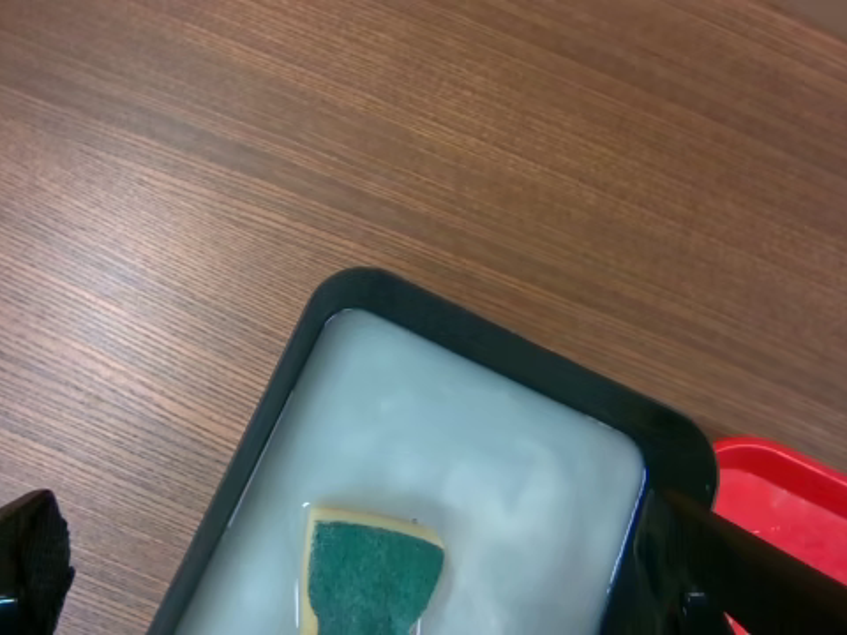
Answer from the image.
(1) Horizontal and vertical move so the jaws point at the red tray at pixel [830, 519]?
Solution: 234mm to the right; 138mm down
(2) Horizontal and vertical move so the jaws point at the sponge?
Solution: 9mm to the right; 109mm down
(3) how far forward must the claw go to be level with the red tray
Solution: 136mm
(4) Report the distance the sponge lies ahead of the fingertips along the gripper's heading.
Solution: 89mm
